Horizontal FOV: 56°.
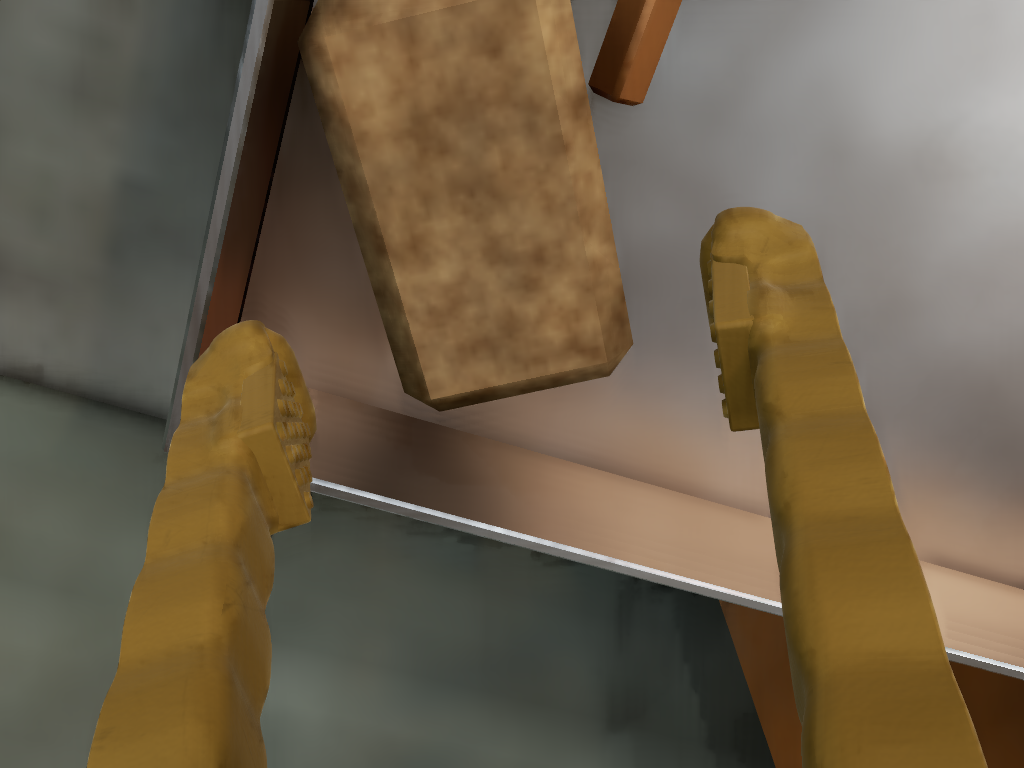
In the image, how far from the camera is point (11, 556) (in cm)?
84.2

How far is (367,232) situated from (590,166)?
0.166 ft

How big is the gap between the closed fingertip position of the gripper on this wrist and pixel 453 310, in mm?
42

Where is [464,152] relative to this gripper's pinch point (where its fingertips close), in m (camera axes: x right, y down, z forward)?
(-0.008, -0.039, 0.025)

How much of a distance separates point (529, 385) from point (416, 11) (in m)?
0.086

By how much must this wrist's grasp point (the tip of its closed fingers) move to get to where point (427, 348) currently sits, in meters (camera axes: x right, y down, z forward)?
(-0.017, 0.001, 0.044)

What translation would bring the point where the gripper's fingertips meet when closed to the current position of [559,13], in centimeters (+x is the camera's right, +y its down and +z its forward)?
(1.2, -6.5, 1.8)

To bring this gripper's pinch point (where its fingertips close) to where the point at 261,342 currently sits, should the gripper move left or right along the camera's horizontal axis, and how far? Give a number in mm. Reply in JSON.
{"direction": "left", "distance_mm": 41}

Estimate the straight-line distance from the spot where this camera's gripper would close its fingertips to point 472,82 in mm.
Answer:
55

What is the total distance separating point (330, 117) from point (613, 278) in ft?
0.232

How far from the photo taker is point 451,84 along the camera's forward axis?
0.192 meters

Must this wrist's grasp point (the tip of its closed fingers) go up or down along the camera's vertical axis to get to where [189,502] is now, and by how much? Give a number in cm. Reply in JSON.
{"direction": "down", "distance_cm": 2.5}

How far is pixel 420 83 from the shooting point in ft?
0.630

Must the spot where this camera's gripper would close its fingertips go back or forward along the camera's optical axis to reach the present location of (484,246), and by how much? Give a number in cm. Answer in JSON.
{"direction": "forward", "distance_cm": 3.4}

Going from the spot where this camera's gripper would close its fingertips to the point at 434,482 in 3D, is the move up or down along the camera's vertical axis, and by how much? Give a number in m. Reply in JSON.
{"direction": "down", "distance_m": 0.035}

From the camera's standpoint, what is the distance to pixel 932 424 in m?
0.280

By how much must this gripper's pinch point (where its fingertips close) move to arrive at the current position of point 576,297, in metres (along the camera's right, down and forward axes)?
(0.016, -0.010, 0.039)

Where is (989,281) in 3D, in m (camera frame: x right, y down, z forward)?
(0.131, -0.028, 0.261)

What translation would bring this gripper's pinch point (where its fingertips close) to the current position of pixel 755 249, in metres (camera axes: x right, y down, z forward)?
(0.041, -0.012, -0.021)

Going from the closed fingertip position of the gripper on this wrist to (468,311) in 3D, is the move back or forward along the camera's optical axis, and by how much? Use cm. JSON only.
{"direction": "forward", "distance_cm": 4.0}
